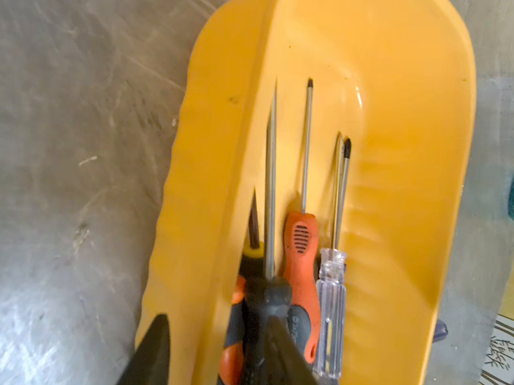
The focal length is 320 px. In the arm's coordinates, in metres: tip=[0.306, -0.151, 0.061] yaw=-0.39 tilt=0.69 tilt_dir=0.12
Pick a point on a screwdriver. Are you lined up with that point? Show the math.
Screwdriver: at (300, 231)
Going straight down, the gripper lands at: (156, 277)
Error right in the picture ≈ 0.094 m
Error up in the picture ≈ -0.006 m, ignoring height (the point only appears above the landing spot because of the viewpoint)
Picture right, in the arm's axes = (cos(yaw), sin(yaw)) = (cos(-0.39), sin(-0.39)) = (0.925, -0.380)
Picture up, in the arm's axes = (-sin(yaw), cos(yaw)) = (0.380, 0.925)
Move = error right × picture right + error up × picture up = 0.094 × (0.925, -0.380) + (-0.006) × (0.380, 0.925) = (0.085, -0.041) m
Goal = tip + move = (0.306, -0.151) + (0.085, -0.041) = (0.391, -0.192) m
Length of the move = √(0.085² + (-0.041)²) = 0.094 m
Lined up (within 0.02 m)? 0.094 ≥ 0.02, so no
